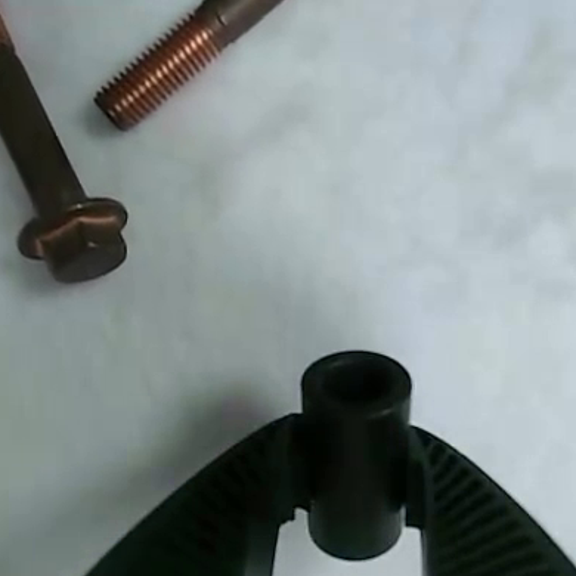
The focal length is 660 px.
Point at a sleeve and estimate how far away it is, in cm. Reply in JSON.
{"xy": [356, 482], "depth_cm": 12.0}
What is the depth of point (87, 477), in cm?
13.6
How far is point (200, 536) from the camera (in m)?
0.098
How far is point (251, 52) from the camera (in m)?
0.147
